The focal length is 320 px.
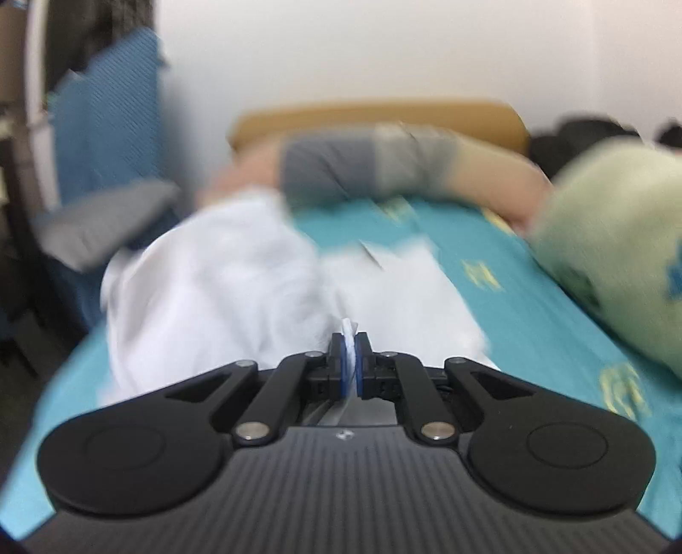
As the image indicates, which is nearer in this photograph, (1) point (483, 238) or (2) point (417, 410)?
(2) point (417, 410)

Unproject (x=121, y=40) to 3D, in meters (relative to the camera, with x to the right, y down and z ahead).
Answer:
(-0.717, -0.716, 0.612)

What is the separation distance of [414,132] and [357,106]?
1.024 feet

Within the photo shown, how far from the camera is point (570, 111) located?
29.70 inches

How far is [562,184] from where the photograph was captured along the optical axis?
0.25 meters

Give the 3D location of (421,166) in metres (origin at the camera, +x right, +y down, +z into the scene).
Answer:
(0.131, -0.173, 0.528)

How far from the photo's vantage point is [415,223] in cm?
46.7

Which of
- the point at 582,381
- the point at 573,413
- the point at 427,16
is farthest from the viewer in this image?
the point at 427,16

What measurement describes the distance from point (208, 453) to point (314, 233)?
41.3 centimetres

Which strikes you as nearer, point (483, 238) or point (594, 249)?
point (594, 249)

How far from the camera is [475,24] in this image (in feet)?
2.24

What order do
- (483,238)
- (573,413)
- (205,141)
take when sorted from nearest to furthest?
(573,413) → (483,238) → (205,141)

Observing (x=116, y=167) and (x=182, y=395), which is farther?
(x=116, y=167)

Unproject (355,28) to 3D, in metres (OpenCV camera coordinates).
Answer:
(0.025, -0.687, 0.733)

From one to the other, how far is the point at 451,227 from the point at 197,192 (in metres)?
0.90

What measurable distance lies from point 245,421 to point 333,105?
89.7cm

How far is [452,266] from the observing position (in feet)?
1.17

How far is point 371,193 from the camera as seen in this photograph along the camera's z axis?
1.771ft

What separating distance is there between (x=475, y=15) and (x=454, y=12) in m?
0.07

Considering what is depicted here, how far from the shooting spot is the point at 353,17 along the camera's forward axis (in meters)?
0.72

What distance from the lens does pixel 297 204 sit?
0.53 meters

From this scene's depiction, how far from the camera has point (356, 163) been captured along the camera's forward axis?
531 millimetres

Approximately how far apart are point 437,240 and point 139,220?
66.4 centimetres
